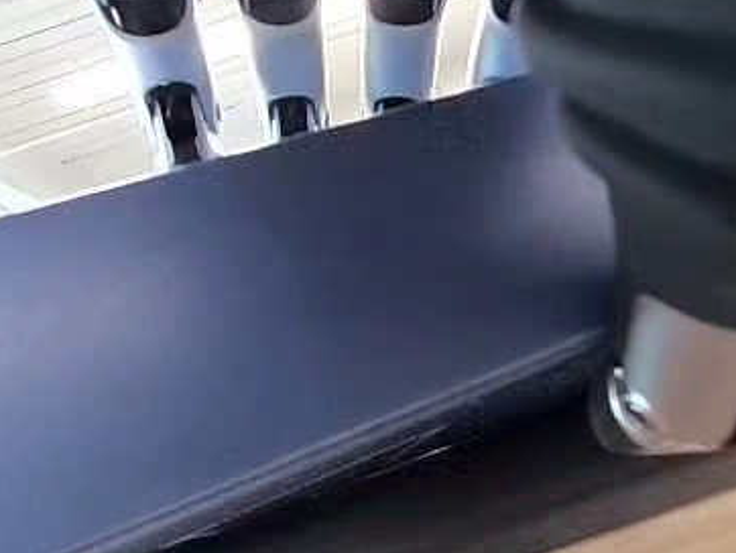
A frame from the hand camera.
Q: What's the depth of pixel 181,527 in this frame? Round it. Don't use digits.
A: Nine centimetres.
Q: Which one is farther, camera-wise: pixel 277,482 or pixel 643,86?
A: Pixel 277,482.
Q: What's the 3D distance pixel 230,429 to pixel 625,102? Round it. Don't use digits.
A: Seven centimetres.
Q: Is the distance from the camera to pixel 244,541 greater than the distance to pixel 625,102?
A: Yes.
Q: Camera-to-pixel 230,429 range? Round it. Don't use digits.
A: Nine centimetres.
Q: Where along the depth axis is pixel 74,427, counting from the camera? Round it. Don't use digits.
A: Nine centimetres.
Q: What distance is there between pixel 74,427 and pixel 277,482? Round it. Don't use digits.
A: Three centimetres.
